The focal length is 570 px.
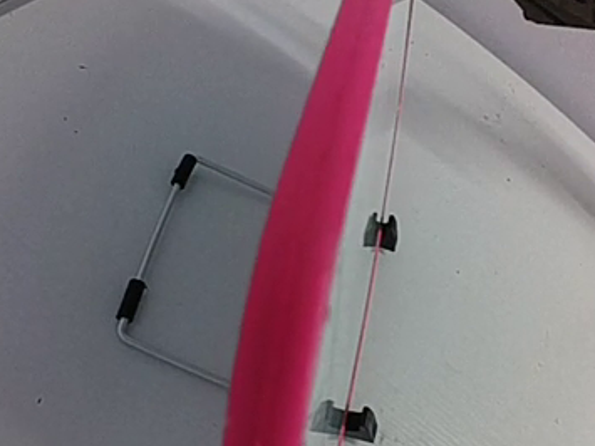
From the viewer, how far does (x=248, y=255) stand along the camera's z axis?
1.312ft

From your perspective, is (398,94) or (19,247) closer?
(19,247)

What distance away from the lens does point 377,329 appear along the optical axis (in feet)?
1.332

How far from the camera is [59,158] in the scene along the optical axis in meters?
0.386

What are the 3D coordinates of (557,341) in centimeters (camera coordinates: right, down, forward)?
(23.6, 10.4, 47.2)

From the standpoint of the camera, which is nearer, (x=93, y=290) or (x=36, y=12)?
(x=93, y=290)

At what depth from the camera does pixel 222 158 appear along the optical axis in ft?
1.448

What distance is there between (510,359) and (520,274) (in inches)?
3.77

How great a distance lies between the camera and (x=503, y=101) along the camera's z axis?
0.664 m

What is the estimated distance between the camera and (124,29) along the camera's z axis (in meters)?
0.489

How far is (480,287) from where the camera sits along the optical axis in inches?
18.48

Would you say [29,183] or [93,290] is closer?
[93,290]

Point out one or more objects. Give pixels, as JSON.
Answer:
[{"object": "wire stand", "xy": [129, 300]}]

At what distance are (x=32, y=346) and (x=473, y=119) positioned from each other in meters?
0.503

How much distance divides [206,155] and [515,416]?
1.043ft

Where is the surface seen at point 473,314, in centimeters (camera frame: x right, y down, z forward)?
(14.5, 7.4, 45.0)

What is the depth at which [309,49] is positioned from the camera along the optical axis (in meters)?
0.568

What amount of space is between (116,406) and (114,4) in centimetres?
38.2
